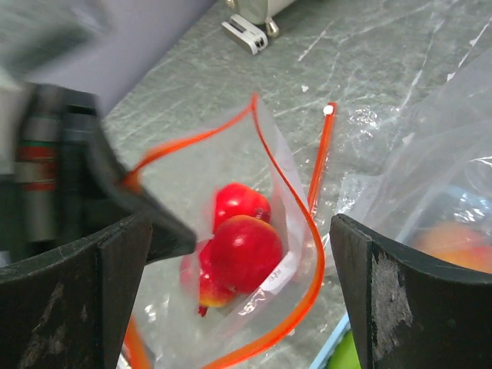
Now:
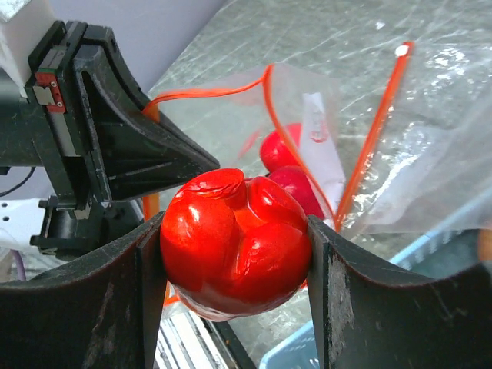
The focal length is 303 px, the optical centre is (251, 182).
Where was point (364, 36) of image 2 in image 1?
[293, 97]
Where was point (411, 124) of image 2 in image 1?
[346, 173]
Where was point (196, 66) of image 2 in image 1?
[129, 123]
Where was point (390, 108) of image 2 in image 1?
[326, 159]
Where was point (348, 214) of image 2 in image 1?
[304, 261]
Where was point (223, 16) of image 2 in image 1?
[155, 76]
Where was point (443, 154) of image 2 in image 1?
[376, 197]
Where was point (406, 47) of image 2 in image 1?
[331, 107]
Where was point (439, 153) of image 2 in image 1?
[372, 196]
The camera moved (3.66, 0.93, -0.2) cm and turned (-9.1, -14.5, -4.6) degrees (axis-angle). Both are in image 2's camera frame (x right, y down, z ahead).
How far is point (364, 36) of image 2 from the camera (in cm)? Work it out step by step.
Same point in image 1: (293, 97)
Lens distortion: small
Without the rotation = (293, 97) rotated by (9.1, 14.5, 4.6) degrees = (391, 41)
Disparity in x = 391 - 364 = 27 px
Pixels from centre = 391 - 251 = 140 px
Depth = (focal length · move right - pixels from centre · move ahead) / disparity = (303 · 3.66 - 140 · (-0.2)) / 27 = (1108.98 - (-28)) / 27 = 1136.98 / 27 = 42.1 cm
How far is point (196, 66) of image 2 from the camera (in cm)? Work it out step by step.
Same point in image 1: (129, 123)
Lens distortion: small
Without the rotation = (129, 123) rotated by (9.1, 14.5, 4.6) degrees = (215, 70)
Disparity in x = 215 - 196 = 19 px
Pixels from centre = 215 - 251 = -36 px
Depth = (focal length · move right - pixels from centre · move ahead) / disparity = (303 · 3.66 - (-36) · (-0.2)) / 19 = (1108.98 - 7.2) / 19 = 1101.78 / 19 = 58.0 cm
